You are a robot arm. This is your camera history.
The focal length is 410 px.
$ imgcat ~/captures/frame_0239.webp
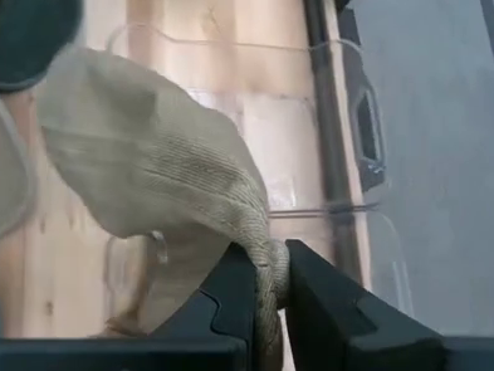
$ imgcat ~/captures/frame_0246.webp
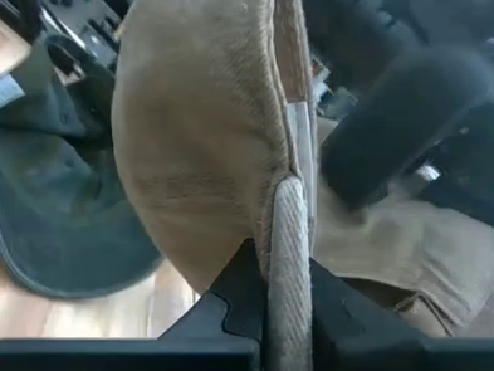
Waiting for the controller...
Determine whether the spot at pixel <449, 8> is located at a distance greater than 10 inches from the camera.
no
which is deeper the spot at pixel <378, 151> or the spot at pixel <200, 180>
The spot at pixel <378, 151> is further away.
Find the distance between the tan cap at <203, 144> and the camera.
4.2 inches, roughly.
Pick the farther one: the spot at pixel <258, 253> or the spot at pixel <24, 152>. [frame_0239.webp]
I think the spot at pixel <24, 152>.
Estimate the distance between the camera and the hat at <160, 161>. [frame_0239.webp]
4.5 inches from the camera.
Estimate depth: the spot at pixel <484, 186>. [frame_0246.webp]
The spot at pixel <484, 186> sits about 6.6 inches away.
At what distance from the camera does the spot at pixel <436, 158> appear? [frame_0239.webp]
The depth is 63.4 inches.
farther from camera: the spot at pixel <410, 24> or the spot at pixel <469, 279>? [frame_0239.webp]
That would be the spot at pixel <410, 24>.
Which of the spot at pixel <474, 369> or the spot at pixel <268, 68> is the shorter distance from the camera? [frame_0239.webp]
The spot at pixel <474, 369> is closer to the camera.
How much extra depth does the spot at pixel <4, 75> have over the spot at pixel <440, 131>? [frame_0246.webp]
About 8.4 inches further away.
